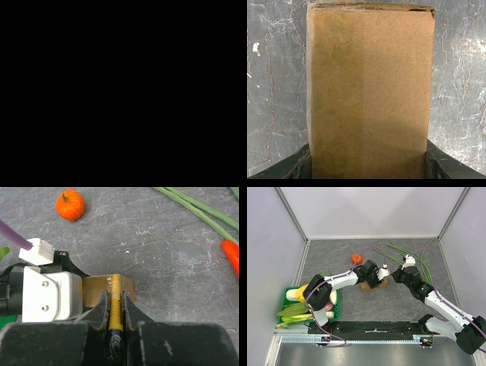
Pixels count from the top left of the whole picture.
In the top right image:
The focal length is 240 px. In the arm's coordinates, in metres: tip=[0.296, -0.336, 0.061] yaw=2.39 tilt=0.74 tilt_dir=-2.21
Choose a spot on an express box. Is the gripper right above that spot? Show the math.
Express box: pixel (368, 114)
Spot straight below the gripper: (369, 139)
Error right in the image ≈ 0.005 m
Error up in the image ≈ 0.022 m
Image right, in the arm's axes = (cos(yaw), sin(yaw)) = (cos(2.39), sin(2.39)) = (-0.731, 0.683)
Image up, in the arm's axes = (-sin(yaw), cos(yaw)) = (-0.683, -0.731)
Move = error right × image right + error up × image up = 0.005 × (-0.731, 0.683) + 0.022 × (-0.683, -0.731) = (-0.019, -0.013) m
Target = tip + move = (0.296, -0.336) + (-0.019, -0.013) = (0.277, -0.349) m
Length of the move = √((-0.019)² + (-0.013)²) = 0.023 m
Lined up (within 0.02 m)? 0.023 ≥ 0.02, so no
